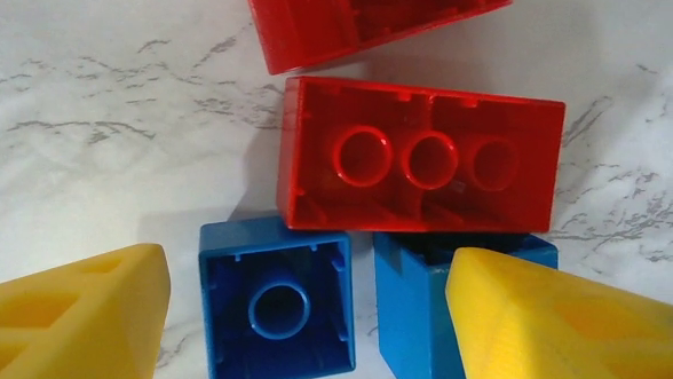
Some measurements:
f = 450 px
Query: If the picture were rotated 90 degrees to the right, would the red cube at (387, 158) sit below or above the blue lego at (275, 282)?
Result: Below
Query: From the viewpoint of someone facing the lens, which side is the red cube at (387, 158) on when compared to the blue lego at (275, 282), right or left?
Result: Left
